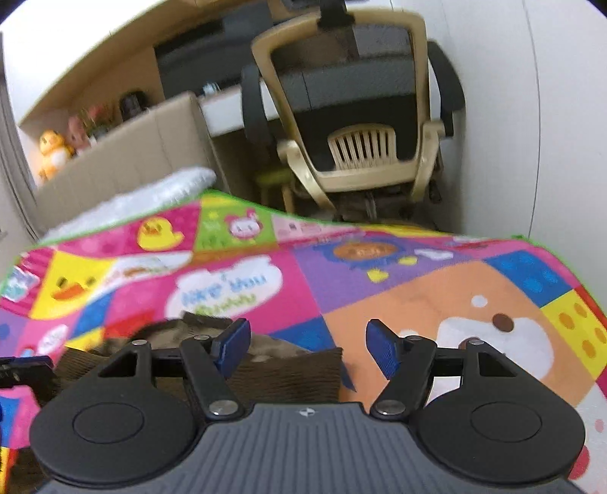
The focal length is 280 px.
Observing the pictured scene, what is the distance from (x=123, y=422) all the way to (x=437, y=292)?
24.7 centimetres

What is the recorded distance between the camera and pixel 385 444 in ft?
0.141

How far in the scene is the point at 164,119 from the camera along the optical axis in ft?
3.196

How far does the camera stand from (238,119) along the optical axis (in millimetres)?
1042

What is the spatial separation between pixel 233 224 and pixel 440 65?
0.689 metres

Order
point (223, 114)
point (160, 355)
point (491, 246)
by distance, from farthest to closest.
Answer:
1. point (223, 114)
2. point (491, 246)
3. point (160, 355)

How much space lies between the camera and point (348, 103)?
0.676m

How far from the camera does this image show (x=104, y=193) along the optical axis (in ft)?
3.807

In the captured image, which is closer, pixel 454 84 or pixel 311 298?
pixel 311 298

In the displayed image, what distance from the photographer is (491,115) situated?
1.558ft

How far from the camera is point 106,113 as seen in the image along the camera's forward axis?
1.182 meters

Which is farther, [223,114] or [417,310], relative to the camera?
[223,114]

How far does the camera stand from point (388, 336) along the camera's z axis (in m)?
0.110

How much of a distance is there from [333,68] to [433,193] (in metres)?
0.526

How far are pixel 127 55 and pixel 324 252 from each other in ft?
6.140

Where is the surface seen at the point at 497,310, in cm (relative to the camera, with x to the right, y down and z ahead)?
(16.1, 4.4, 19.9)

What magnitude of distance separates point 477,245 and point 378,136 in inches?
19.47

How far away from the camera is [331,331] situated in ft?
0.758

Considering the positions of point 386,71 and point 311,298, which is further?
point 386,71

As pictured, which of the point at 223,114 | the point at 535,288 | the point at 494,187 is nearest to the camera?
the point at 535,288

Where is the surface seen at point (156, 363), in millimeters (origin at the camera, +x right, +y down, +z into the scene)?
(-52, 36, 82)

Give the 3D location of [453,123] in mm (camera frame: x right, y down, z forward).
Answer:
(435, -402, 694)

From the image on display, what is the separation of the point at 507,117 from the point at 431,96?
0.300m
